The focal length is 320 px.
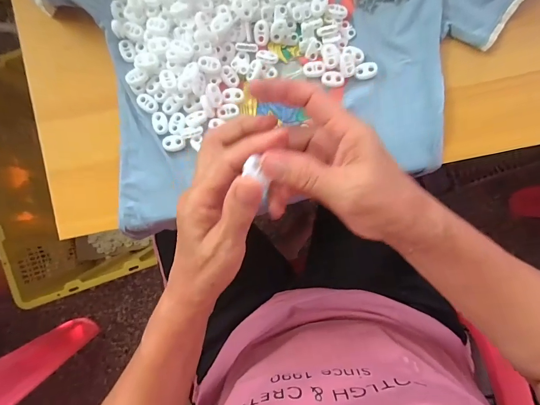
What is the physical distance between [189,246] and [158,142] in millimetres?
141

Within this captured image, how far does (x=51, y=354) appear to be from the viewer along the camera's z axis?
0.72 metres

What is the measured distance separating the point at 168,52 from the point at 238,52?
0.221ft

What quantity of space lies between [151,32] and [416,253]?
0.31 m

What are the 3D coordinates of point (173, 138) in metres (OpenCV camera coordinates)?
(-0.097, -0.064, 0.322)

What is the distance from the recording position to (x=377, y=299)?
15.46 inches

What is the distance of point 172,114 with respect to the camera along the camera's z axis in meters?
0.32

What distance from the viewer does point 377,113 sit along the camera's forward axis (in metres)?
0.33

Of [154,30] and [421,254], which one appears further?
[154,30]

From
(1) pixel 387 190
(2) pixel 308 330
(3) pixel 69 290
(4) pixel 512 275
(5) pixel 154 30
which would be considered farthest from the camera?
(3) pixel 69 290

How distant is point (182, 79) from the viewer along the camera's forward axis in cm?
31.0

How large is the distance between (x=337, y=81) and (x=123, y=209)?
0.25m

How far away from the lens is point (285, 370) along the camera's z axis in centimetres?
27.6

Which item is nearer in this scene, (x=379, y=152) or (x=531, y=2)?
(x=379, y=152)

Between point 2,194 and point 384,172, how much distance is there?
0.77 metres

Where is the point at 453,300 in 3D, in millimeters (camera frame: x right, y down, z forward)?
(164, 87, 287)

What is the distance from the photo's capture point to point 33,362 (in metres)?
0.68

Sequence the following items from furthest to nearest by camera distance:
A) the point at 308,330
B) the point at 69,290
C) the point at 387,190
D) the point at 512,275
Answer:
1. the point at 69,290
2. the point at 308,330
3. the point at 512,275
4. the point at 387,190

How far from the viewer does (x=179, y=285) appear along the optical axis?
24.1 centimetres

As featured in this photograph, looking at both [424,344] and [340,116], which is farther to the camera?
[424,344]

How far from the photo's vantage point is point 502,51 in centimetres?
32.5

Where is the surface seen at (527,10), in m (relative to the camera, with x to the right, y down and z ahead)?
(0.260, -0.194, 0.326)
